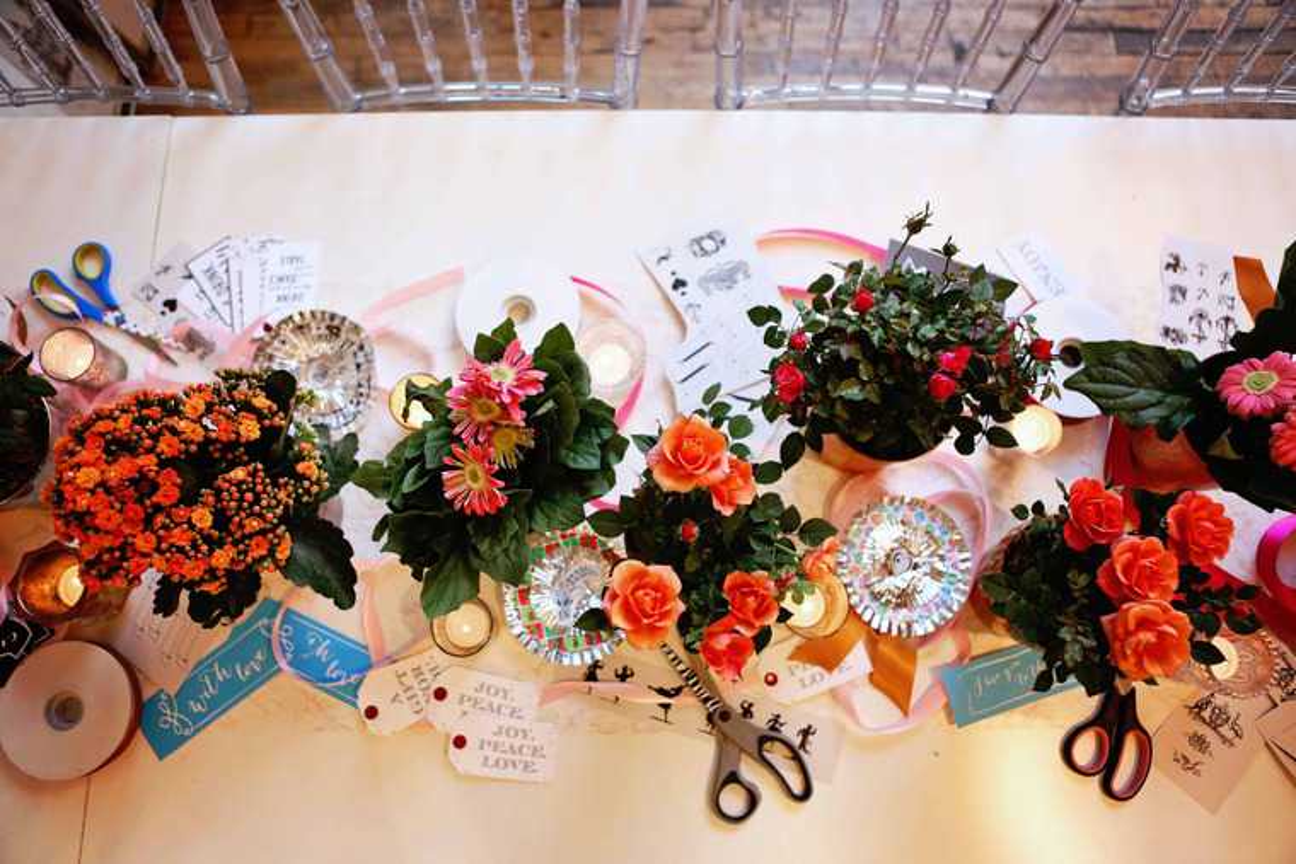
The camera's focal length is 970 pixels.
The black handled scissors at (739, 747) less wide than 0.09 m? Format: JSON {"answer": true}
How broad is the mosaic mirror coaster at (906, 566) (metres)? Format: JSON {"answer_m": 0.121}
What length does the blue paper card at (214, 684) have (metres)? Format: JSON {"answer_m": 0.160}
